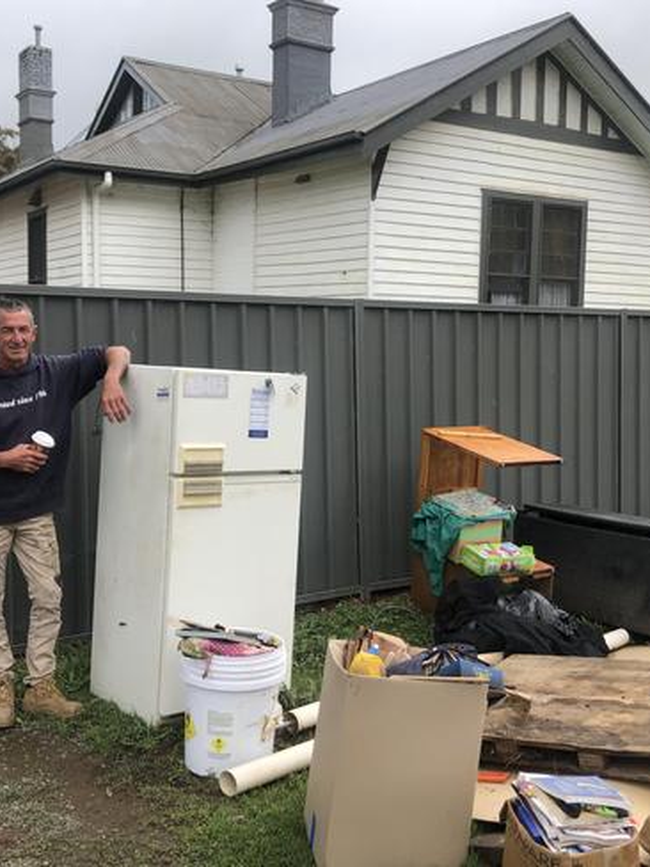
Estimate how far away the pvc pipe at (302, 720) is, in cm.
398.0
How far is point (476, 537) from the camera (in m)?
5.441
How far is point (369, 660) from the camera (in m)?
3.035
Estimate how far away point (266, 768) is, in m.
3.590
